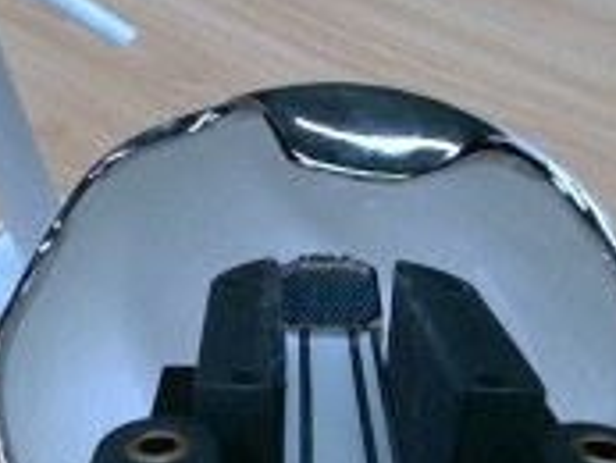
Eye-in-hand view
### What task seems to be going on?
possibly handling a shiny metallic object

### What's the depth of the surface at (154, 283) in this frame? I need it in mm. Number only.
199

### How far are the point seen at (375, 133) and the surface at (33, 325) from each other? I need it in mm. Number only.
84

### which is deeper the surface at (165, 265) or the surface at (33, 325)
surface at (165, 265)

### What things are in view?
gripper jaws, large shiny-rimmed object, wood-grain surface

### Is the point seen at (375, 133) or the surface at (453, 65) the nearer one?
point seen at (375, 133)

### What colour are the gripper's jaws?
black

